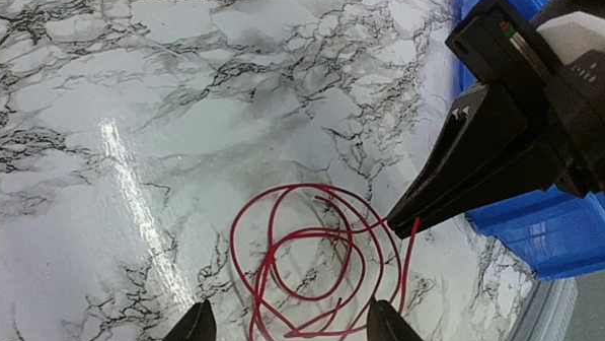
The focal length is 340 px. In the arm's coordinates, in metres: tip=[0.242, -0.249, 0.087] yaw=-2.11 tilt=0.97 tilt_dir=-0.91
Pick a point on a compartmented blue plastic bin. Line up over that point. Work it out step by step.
Compartmented blue plastic bin: at (555, 229)
Spot straight below the gripper: (218, 308)
Offset right in the image ≈ 0.272 m
Offset up in the image ≈ 0.034 m
Image right, in the arm's axes = (cos(yaw), sin(yaw)) = (cos(-2.11), sin(-2.11)) = (-0.513, -0.858)
Image up, in the arm's axes = (-sin(yaw), cos(yaw)) = (0.858, -0.513)
Move = offset right · image right + offset up · image up = 0.272 · (-0.513, -0.858) + 0.034 · (0.858, -0.513) = (-0.110, -0.251) m
New position = tip + move = (0.242, -0.249) + (-0.110, -0.251) = (0.132, -0.500) m
Distance to move = √((-0.110)² + (-0.251)²) = 0.274 m
Lined up already (within 0.02 m)? 0.274 ≥ 0.02, so no
